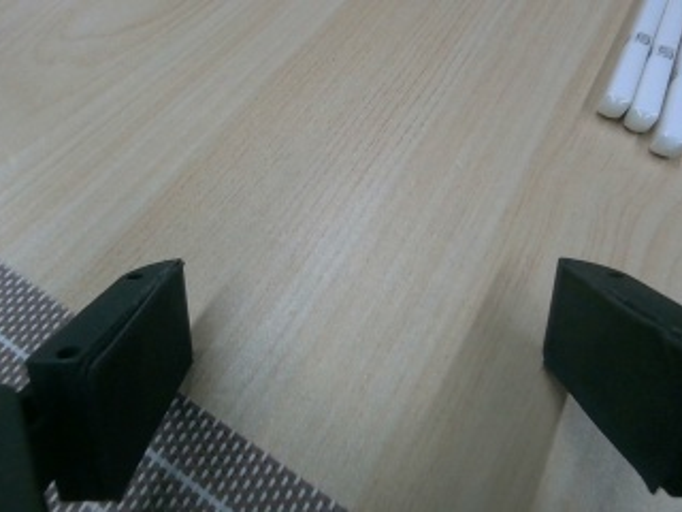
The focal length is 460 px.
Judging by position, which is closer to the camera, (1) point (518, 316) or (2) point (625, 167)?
(1) point (518, 316)

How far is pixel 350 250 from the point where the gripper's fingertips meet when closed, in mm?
11

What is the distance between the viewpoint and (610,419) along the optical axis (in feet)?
0.243

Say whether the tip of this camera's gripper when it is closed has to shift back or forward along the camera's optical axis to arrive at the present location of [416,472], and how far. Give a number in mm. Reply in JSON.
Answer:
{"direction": "back", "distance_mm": 23}

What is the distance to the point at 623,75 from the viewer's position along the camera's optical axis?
5.34 inches

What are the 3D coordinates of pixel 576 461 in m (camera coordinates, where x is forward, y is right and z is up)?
(0.092, 0.047, -0.041)

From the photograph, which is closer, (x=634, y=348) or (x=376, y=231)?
(x=634, y=348)

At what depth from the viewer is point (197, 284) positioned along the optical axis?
10.9cm

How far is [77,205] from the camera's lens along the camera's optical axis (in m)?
0.119

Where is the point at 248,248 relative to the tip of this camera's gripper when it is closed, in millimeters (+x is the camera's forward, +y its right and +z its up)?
(0, -31, 9)

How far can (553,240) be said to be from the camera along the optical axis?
117mm

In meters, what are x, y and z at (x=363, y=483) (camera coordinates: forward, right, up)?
(0.089, 0.004, -0.044)

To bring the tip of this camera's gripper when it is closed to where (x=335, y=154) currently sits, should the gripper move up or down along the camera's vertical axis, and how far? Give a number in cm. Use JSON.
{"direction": "up", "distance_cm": 3.6}

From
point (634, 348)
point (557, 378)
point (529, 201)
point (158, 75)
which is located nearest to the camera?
point (634, 348)

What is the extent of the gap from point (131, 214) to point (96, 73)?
2.27 inches

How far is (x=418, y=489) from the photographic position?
0.292 ft

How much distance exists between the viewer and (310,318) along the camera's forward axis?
10.5cm

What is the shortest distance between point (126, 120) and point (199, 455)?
0.097m

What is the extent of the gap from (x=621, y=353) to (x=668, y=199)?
74mm

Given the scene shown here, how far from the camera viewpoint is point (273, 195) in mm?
122

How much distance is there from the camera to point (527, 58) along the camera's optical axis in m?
0.149

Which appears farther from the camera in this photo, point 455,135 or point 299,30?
point 299,30

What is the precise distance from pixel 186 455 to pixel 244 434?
12 mm

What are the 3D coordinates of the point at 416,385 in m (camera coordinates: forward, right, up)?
(0.099, 0.016, -0.027)

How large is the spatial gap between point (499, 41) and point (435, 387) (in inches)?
4.64

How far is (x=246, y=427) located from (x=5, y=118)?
0.117 m

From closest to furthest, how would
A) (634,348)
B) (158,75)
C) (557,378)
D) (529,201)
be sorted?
(634,348) < (557,378) < (529,201) < (158,75)
